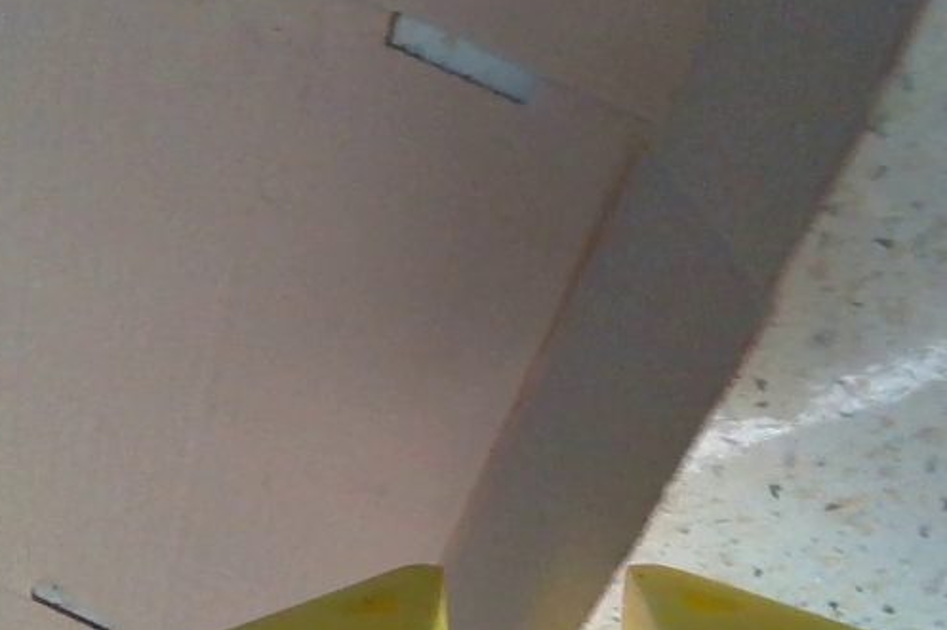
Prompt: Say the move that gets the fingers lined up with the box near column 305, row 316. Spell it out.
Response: Four centimetres to the left / two centimetres up.

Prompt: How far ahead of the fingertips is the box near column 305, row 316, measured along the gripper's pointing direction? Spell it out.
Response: Four centimetres.

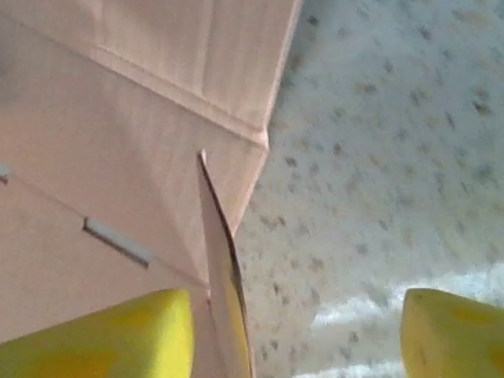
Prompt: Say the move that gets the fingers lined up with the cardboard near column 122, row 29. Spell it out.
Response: Four centimetres to the left / four centimetres up.

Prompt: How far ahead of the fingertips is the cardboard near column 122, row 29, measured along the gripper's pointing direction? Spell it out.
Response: Five centimetres.

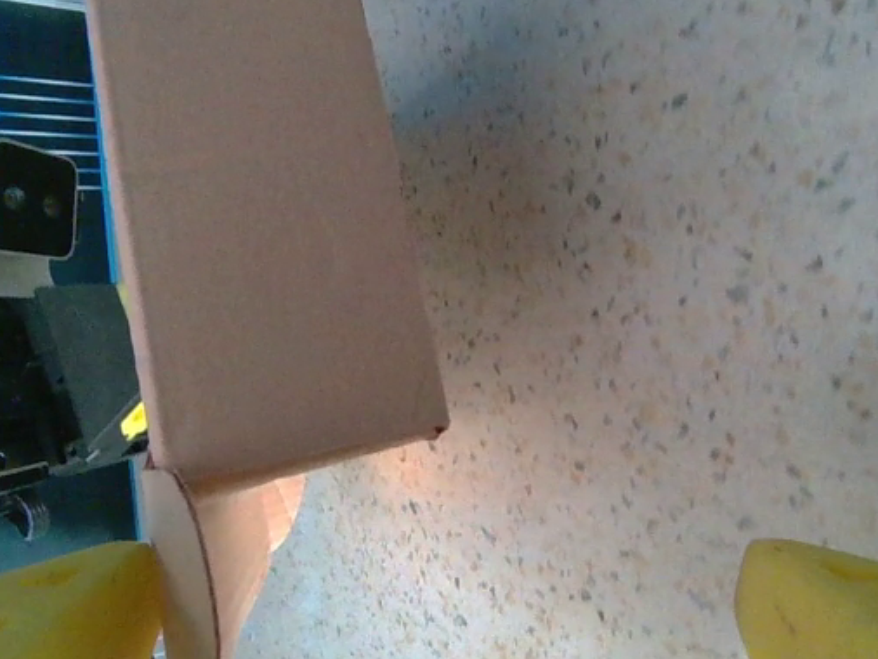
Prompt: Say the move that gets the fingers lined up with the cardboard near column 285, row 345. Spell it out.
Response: Two centimetres to the left / three centimetres up.

